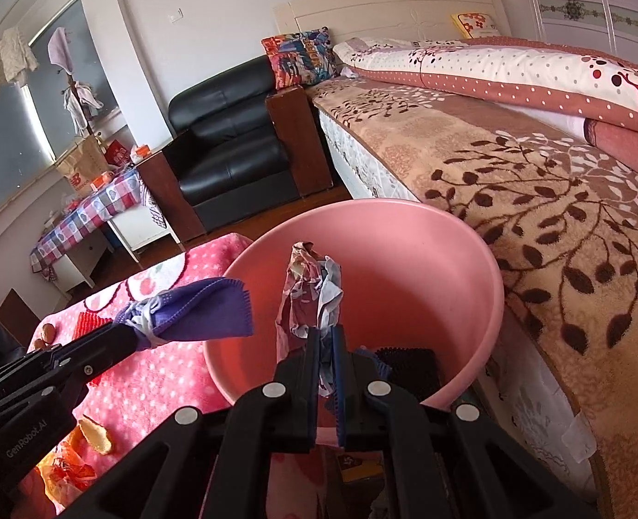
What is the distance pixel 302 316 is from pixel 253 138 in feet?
4.604

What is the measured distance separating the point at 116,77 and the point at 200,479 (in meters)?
2.253

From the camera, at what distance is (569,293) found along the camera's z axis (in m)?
0.149

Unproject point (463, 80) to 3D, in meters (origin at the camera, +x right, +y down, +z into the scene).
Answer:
(0.305, -0.386, 0.460)

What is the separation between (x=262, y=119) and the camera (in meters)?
1.475

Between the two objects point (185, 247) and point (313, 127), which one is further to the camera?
point (185, 247)

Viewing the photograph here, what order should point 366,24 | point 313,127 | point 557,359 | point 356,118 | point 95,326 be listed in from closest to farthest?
point 557,359 < point 95,326 < point 356,118 < point 313,127 < point 366,24

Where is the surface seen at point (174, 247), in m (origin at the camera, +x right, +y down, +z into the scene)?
(-0.858, -0.073, 1.527)

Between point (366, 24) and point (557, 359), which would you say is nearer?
point (557, 359)

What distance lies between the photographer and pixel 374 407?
7.3 centimetres

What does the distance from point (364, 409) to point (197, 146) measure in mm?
1782

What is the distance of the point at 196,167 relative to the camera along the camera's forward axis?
4.275 feet

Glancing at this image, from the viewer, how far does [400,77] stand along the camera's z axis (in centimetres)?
74.7

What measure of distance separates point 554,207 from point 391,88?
75.5cm

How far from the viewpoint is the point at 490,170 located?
281mm

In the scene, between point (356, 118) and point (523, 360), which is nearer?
point (523, 360)

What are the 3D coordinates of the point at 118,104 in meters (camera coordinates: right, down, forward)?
(-1.461, -1.122, 1.445)

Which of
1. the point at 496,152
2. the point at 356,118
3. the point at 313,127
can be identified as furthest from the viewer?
the point at 313,127

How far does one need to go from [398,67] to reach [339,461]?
100.4 cm

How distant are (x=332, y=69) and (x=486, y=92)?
1.288 meters

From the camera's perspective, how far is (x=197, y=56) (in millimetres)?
1405

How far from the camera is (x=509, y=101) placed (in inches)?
14.83

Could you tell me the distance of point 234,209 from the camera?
138.1cm
